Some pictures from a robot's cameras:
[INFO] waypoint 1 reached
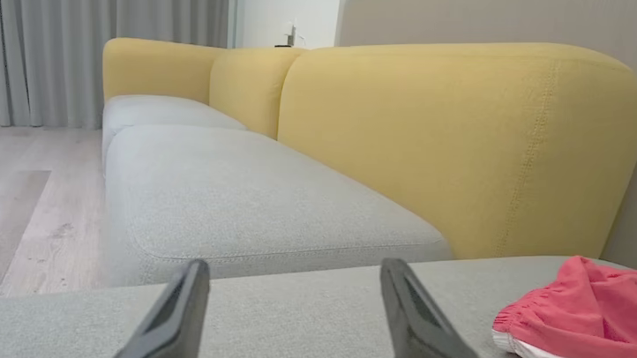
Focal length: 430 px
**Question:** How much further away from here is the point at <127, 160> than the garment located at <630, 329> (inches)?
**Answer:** 27.2

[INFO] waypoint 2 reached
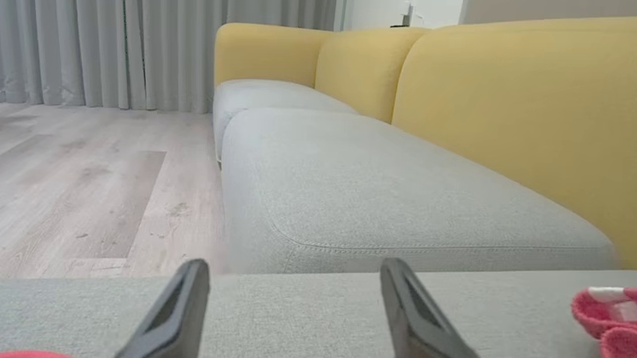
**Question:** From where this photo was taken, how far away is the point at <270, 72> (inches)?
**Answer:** 108.7

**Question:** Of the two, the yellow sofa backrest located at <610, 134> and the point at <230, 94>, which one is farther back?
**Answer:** point at <230, 94>

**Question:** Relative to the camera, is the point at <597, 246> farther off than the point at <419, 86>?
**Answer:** no

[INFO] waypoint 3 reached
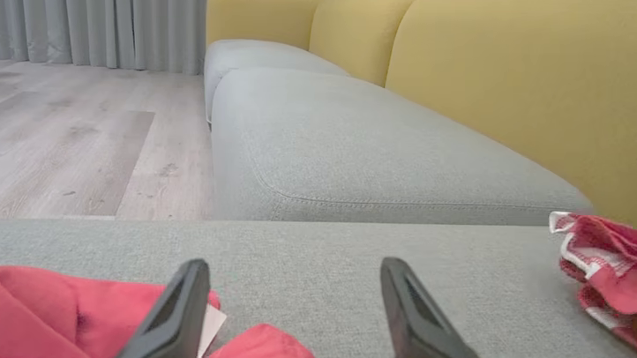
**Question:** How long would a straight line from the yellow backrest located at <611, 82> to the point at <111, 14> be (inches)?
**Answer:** 132.5

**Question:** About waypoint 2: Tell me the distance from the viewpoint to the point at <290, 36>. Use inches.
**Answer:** 107.6

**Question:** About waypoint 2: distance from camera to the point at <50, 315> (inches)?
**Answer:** 10.8

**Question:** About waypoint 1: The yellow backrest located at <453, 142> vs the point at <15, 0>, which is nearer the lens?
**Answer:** yellow backrest located at <453, 142>

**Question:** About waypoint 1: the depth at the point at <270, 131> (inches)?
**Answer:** 69.5

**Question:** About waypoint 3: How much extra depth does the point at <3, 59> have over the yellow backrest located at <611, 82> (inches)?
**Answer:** 93.8

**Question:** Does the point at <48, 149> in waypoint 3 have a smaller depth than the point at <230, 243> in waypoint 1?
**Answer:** no

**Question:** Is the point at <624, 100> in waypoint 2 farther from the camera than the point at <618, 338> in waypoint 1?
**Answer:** yes

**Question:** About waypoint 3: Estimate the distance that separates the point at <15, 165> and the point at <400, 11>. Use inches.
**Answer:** 55.5

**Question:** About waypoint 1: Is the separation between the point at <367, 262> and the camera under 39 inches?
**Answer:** yes

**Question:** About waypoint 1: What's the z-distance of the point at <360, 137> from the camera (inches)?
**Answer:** 45.8

